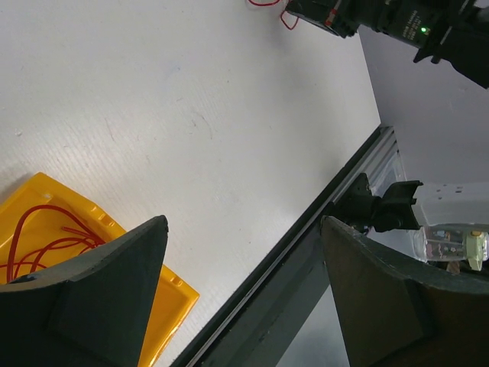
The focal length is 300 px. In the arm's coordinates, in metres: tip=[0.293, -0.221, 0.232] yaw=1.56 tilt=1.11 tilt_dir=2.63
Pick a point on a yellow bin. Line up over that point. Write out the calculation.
Yellow bin: at (176, 297)
Going straight down, the gripper lands at: (99, 207)
Error right in the picture ≈ 0.049 m
Error up in the picture ≈ -0.086 m
Picture right, in the arm's axes = (cos(yaw), sin(yaw)) = (cos(1.56), sin(1.56)) = (0.011, 1.000)
Picture up, in the arm's axes = (-sin(yaw), cos(yaw)) = (-1.000, 0.011)
Move = error right × picture right + error up × picture up = 0.049 × (0.011, 1.000) + (-0.086) × (-1.000, 0.011) = (0.087, 0.048) m
Goal = tip + move = (0.293, -0.221) + (0.087, 0.048) = (0.380, -0.173) m
Distance to move = √(0.087² + 0.048²) = 0.099 m
Lined up to begin with (within 0.02 m)? 0.099 ≥ 0.02, so no
